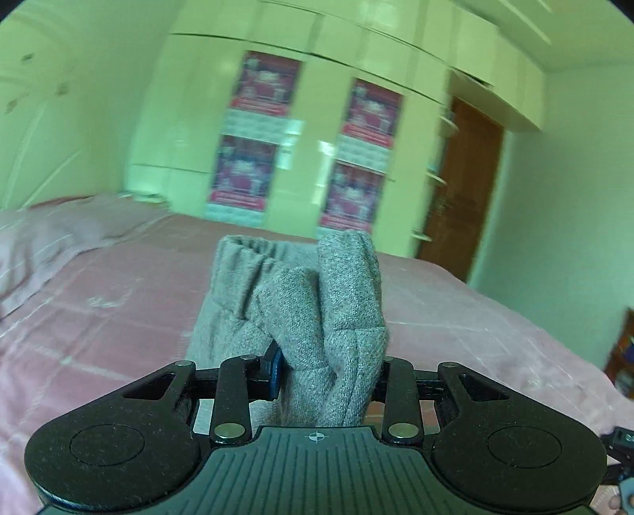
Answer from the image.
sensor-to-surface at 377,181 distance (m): 1.92
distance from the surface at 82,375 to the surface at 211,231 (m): 0.87
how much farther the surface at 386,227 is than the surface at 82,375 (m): 1.81
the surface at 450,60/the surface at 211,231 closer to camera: surface at 211,231
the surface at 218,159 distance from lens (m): 1.64
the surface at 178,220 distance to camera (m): 1.10
